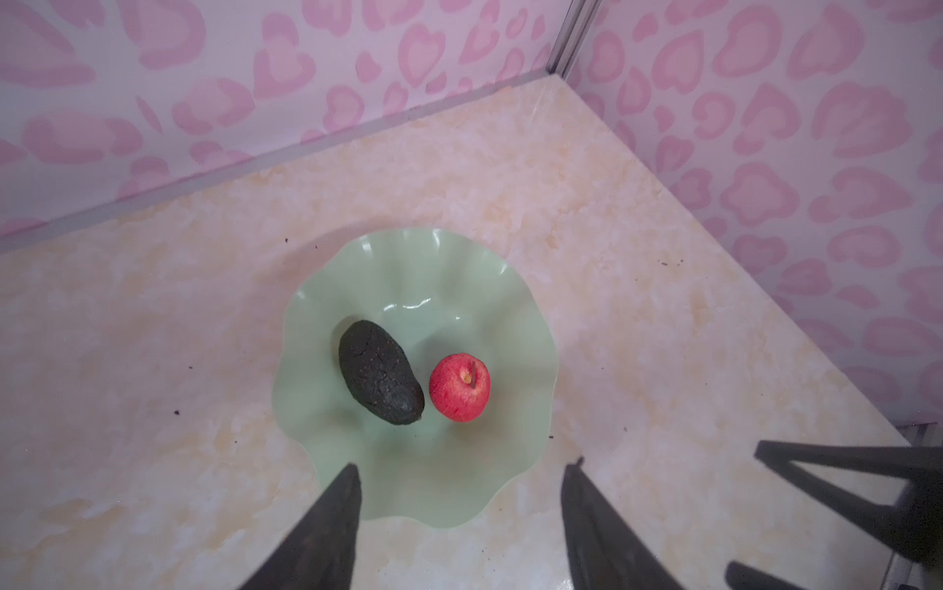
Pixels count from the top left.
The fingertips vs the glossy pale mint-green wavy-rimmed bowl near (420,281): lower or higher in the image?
Lower
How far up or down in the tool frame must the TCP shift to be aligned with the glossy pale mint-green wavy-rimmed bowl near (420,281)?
0.050m down
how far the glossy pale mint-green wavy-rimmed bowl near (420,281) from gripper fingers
0.247m
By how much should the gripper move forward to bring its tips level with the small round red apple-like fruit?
0.148m
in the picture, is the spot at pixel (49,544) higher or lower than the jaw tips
Lower
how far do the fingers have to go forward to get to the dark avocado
0.144m
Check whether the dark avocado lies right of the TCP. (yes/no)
No
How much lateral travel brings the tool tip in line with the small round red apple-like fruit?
0.002m right
